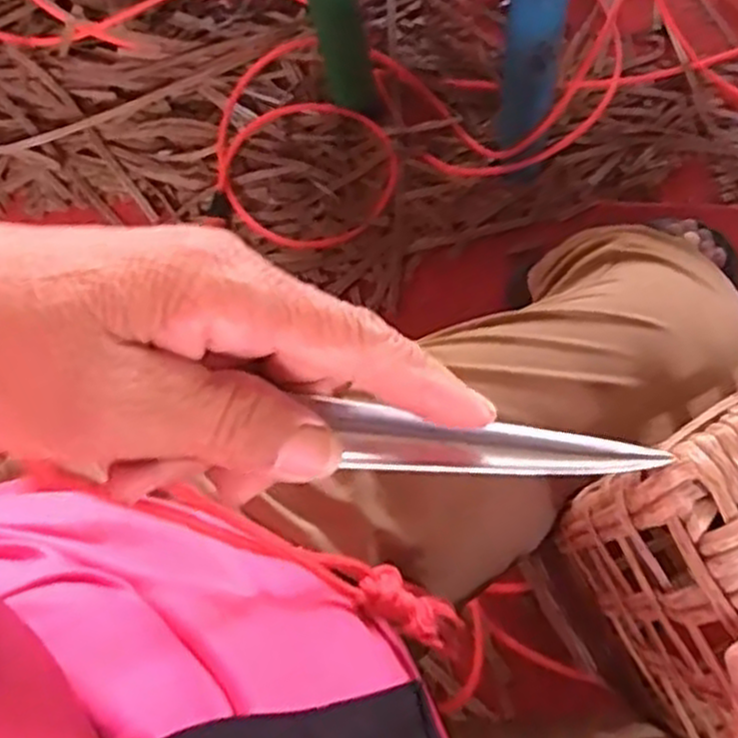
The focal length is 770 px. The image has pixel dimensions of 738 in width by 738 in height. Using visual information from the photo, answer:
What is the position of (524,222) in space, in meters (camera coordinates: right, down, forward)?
(0.200, -0.190, 0.955)

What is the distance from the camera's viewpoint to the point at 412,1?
1.09 m

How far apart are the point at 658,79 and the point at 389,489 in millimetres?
860

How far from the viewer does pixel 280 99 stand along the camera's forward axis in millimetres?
1061

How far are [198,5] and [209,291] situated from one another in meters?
1.08

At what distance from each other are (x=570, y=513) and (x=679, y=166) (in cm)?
70.0

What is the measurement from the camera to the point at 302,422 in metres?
0.22

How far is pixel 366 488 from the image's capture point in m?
0.40

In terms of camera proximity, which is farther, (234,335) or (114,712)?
(114,712)

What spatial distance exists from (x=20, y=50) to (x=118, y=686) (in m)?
1.07

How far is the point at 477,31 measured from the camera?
1.08m

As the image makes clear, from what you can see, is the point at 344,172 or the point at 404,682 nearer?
the point at 404,682

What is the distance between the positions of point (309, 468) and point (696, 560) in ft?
0.37

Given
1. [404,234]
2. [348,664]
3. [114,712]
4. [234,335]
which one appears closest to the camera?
[234,335]

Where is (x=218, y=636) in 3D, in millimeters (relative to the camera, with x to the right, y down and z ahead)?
(-53, 96, 313)

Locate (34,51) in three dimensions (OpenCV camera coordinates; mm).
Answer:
(-460, -447, 1100)

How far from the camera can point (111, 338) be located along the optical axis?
192 millimetres

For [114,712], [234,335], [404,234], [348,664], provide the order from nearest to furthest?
[234,335] → [114,712] → [348,664] → [404,234]

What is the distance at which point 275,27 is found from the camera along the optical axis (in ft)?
3.63

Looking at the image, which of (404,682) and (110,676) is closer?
(110,676)

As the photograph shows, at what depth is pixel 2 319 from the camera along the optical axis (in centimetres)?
18.7

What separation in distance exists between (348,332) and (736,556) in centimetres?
12.3

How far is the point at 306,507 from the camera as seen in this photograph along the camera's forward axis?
1.301ft
